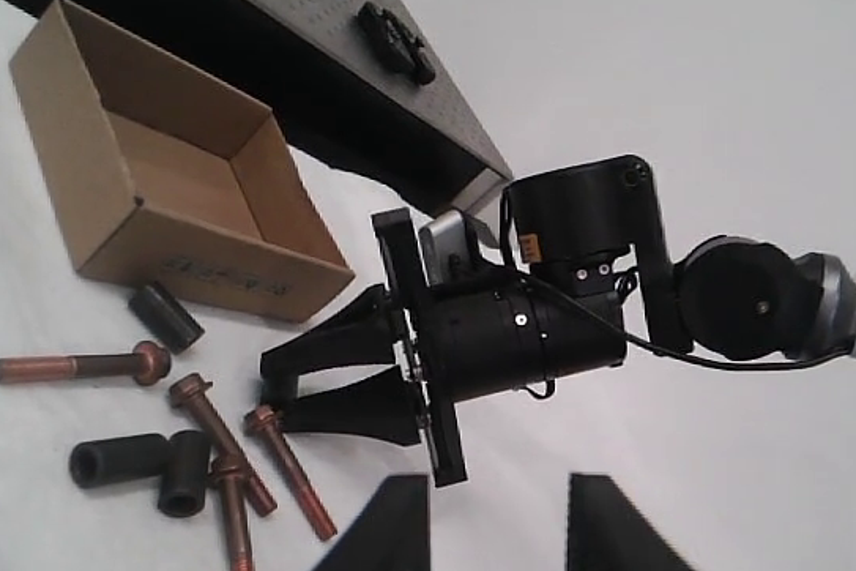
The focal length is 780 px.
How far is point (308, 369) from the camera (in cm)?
38.3
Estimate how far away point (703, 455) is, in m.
0.828
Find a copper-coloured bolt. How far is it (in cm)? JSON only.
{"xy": [260, 421], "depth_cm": 38.3}
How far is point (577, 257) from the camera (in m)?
0.356
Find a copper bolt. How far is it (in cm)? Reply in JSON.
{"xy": [188, 393], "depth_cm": 35.5}
